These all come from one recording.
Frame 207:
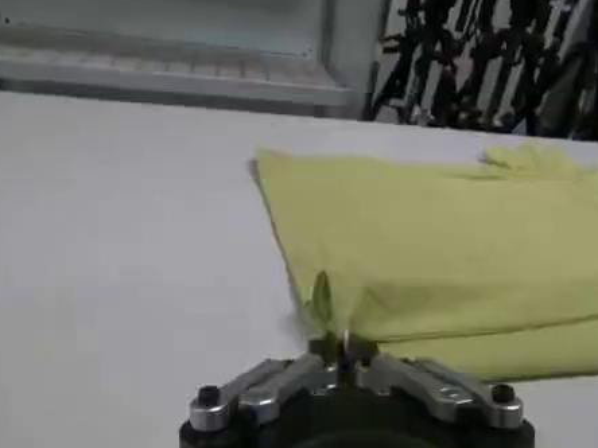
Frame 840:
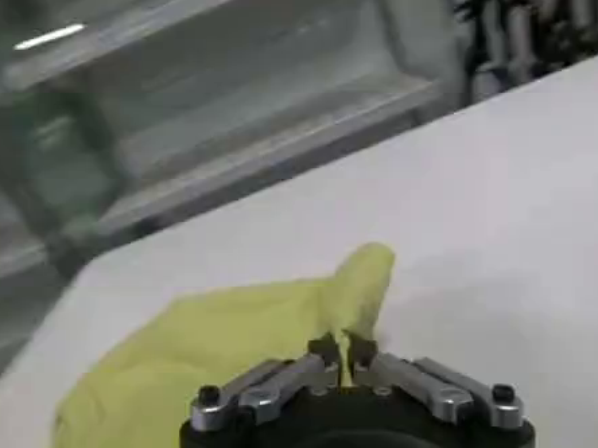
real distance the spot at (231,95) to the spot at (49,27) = 522 mm
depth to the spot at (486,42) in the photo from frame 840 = 1189 mm
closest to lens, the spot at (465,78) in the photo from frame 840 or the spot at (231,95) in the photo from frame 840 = The spot at (465,78) in the photo from frame 840
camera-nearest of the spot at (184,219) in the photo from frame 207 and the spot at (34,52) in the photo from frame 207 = The spot at (184,219) in the photo from frame 207
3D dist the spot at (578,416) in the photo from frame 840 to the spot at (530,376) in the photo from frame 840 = 29 mm
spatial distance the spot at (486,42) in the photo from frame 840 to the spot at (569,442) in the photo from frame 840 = 1229 mm
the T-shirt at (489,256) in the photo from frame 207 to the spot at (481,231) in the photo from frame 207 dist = 40 mm
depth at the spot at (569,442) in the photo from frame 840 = 180 mm
